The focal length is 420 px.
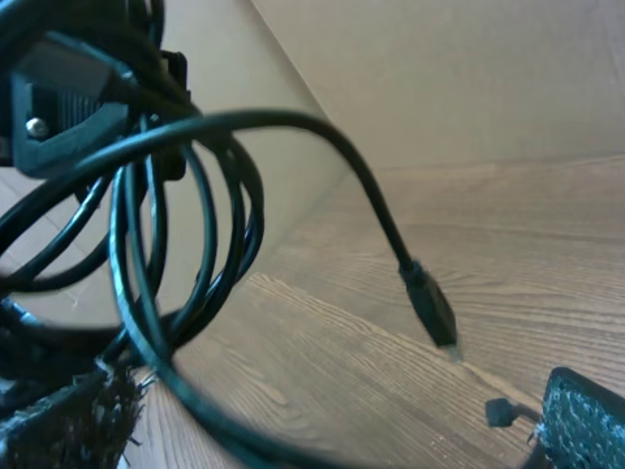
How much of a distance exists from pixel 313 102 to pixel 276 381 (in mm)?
718

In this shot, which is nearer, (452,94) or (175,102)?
(175,102)

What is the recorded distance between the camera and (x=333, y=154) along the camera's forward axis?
3.751 ft

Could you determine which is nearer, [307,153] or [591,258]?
[591,258]

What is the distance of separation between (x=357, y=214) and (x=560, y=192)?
1.446ft

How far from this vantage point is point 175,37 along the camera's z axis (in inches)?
37.04

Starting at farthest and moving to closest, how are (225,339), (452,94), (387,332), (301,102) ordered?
(301,102), (225,339), (452,94), (387,332)

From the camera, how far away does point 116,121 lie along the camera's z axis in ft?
0.47

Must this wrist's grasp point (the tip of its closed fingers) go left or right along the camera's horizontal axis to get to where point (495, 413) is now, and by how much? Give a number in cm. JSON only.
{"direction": "right", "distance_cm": 17.0}

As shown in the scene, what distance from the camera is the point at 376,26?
2.360 ft

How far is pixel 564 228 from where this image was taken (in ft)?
1.71

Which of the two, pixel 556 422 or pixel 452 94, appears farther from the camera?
pixel 452 94

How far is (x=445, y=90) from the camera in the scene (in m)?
0.71

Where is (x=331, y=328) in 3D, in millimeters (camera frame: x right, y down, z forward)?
(32, 151, 679)

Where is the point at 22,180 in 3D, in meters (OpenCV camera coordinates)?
(-0.534, -0.100, 0.820)

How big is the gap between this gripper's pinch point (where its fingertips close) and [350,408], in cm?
47.2

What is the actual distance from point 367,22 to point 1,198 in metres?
0.73

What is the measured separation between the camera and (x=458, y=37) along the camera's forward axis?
0.61 meters

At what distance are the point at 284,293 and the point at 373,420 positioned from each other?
41.1cm

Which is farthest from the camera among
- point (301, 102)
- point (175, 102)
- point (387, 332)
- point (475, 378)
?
point (301, 102)

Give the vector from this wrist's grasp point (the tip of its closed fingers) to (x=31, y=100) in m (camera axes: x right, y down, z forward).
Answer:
(-0.113, -0.085, 0.073)

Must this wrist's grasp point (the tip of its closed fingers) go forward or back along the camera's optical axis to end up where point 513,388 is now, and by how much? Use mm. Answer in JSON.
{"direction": "forward", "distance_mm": 313}

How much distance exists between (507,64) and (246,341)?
648 mm

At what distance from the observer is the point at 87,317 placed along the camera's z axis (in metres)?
0.89

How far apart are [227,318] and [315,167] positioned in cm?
44.7

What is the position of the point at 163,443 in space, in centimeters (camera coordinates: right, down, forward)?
(-25.1, 35.4, 73.6)

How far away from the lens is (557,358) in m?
0.40
